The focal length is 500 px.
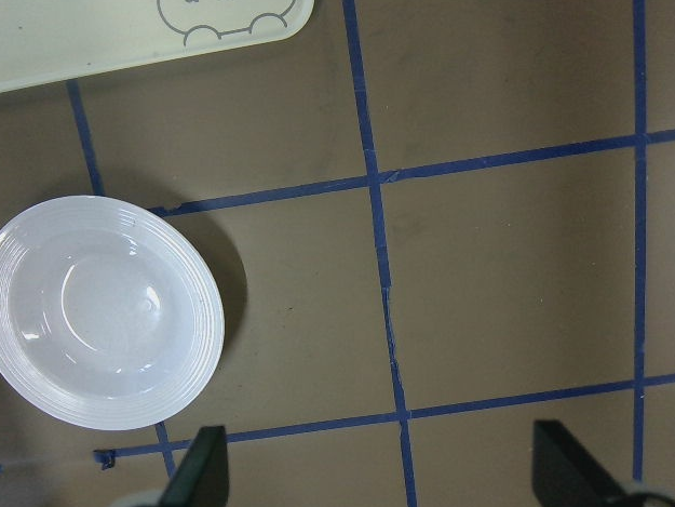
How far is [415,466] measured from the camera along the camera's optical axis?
525mm

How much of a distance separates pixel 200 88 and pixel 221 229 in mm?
125

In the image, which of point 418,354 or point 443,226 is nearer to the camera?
point 443,226

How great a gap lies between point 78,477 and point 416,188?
46.2cm

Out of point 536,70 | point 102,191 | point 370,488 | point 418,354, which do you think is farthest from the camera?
point 370,488

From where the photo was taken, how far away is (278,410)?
1.670 feet

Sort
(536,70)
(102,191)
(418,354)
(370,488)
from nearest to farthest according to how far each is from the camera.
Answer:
1. (536,70)
2. (102,191)
3. (418,354)
4. (370,488)

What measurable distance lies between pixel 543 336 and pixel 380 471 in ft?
0.71

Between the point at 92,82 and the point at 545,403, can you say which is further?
the point at 545,403

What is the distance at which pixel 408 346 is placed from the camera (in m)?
0.49

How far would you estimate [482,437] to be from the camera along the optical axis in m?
0.52

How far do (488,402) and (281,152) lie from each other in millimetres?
318

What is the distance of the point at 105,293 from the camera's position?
0.47 meters

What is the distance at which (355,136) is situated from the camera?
0.44 metres

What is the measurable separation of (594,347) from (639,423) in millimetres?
102

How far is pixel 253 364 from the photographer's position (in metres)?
0.50

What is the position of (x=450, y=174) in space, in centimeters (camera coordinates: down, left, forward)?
(-7.0, -10.1, 44.9)

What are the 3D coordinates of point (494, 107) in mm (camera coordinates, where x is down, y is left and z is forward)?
(-126, -135, 434)

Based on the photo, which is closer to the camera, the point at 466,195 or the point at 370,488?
the point at 466,195

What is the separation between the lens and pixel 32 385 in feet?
1.54

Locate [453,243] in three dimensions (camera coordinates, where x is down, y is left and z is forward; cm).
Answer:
(-0.9, -10.7, 46.4)

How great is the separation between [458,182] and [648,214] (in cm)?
17.8

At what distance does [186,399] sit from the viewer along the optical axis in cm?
47.2
